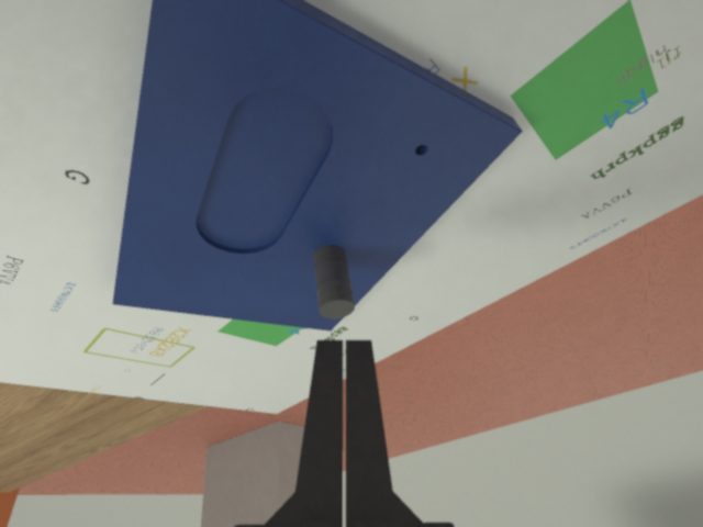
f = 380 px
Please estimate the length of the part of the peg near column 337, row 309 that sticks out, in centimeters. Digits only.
3.4
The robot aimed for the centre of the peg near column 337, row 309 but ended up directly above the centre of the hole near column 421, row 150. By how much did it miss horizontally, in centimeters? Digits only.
7.5
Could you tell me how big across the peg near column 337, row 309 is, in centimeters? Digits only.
1.7
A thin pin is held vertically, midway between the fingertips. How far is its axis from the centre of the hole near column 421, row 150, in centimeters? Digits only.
5.5
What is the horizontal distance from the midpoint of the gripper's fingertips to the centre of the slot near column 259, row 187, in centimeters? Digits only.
3.6
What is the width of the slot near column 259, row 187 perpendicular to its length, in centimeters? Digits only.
3.9
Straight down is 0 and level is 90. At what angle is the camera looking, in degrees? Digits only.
53
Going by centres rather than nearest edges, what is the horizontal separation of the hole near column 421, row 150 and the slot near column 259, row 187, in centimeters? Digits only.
7.0
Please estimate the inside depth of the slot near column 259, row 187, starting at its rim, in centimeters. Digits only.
0.3
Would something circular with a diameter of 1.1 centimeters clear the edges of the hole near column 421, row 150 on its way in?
no
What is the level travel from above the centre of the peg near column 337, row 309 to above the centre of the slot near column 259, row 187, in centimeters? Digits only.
5.8
